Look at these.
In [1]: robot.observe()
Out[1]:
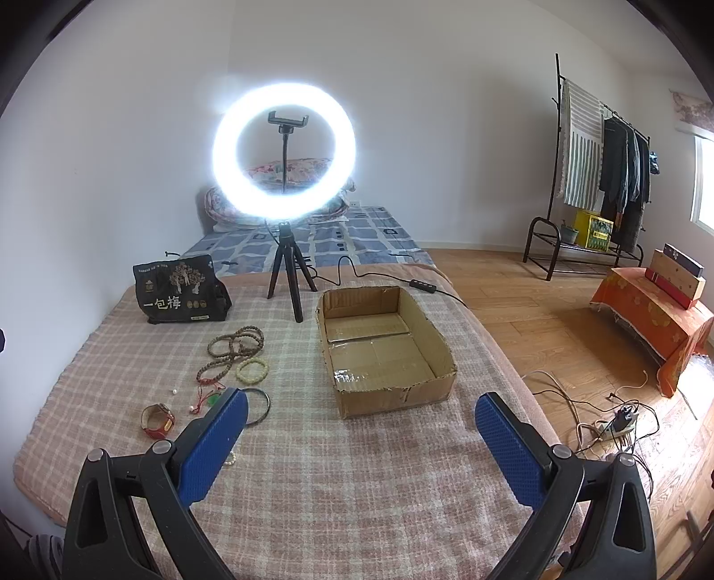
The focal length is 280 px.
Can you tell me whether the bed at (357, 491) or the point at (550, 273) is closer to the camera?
bed at (357, 491)
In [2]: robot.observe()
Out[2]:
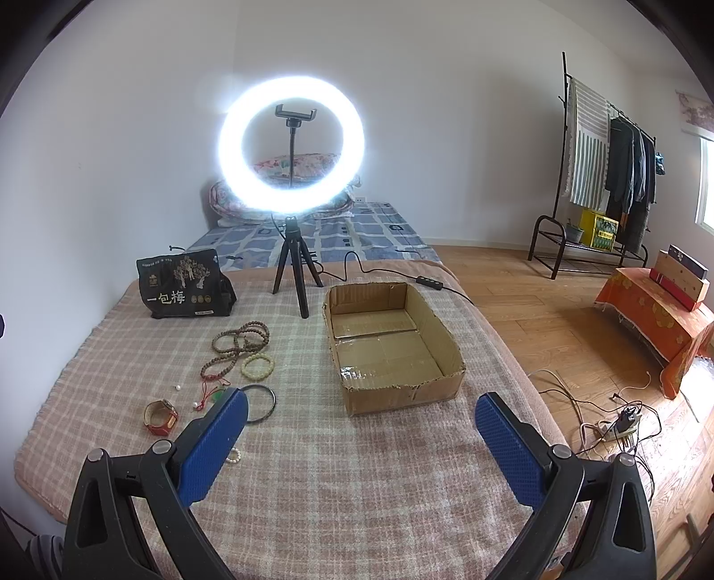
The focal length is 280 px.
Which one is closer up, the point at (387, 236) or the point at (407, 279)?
point at (407, 279)
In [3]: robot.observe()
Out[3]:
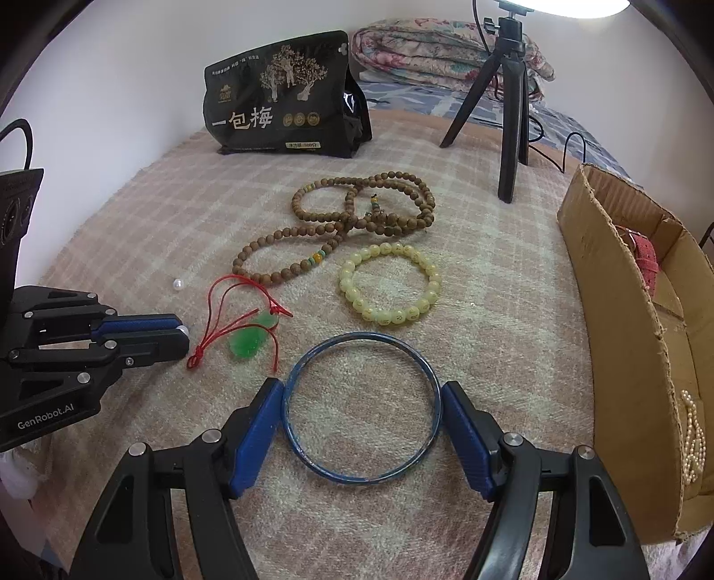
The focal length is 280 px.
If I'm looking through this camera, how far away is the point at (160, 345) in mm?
117
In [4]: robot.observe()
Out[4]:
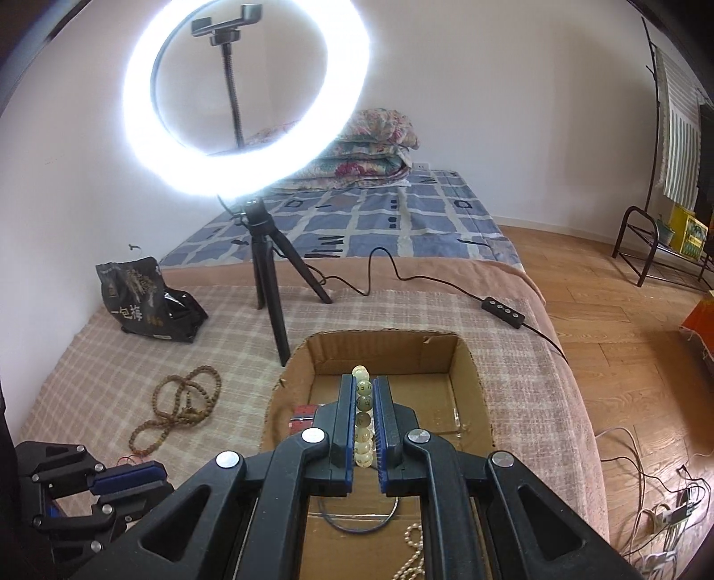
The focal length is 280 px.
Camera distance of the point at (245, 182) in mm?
243
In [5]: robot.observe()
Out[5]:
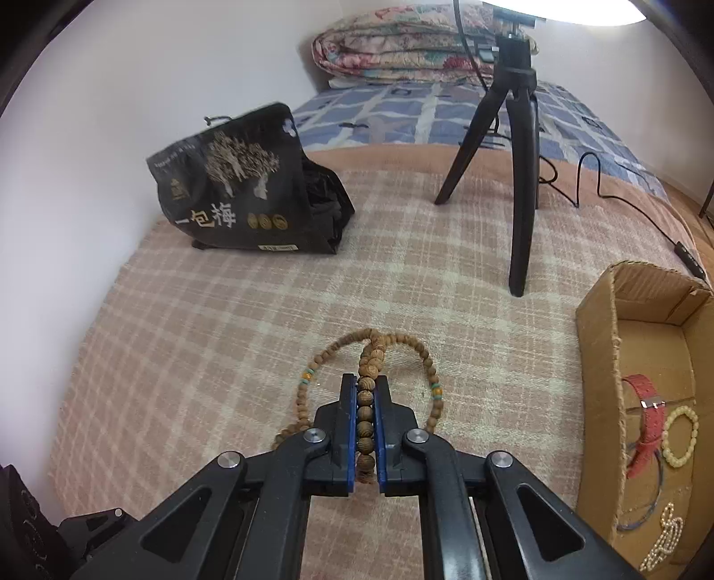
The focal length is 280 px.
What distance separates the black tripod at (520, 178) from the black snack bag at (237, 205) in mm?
254
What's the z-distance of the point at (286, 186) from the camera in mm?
202
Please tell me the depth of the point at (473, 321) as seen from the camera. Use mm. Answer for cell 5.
192
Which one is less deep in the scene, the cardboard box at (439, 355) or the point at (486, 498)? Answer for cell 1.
point at (486, 498)
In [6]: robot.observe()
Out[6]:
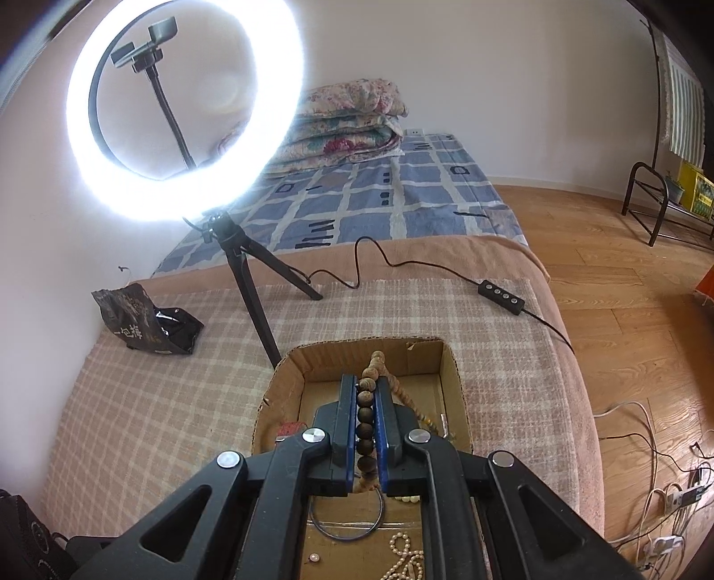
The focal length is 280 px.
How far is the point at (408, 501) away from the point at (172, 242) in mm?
976
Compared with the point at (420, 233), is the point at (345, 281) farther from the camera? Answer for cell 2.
no
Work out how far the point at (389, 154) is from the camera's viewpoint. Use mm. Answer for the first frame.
1579
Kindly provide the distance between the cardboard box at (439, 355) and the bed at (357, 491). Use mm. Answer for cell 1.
231
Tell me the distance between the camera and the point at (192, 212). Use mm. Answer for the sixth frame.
229
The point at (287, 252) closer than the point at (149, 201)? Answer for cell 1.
yes
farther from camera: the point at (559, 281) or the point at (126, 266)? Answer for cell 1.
point at (559, 281)
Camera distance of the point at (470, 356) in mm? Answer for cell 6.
295
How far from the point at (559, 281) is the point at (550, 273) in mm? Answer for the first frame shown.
130
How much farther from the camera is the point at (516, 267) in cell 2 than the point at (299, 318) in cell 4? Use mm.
1242
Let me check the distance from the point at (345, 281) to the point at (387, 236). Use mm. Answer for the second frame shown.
472
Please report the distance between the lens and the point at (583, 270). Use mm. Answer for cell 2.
1666
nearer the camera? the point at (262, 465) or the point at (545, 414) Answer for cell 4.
point at (262, 465)
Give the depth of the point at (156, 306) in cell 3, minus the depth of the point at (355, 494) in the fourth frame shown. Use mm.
-43
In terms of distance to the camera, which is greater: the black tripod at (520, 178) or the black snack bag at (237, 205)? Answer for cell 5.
black snack bag
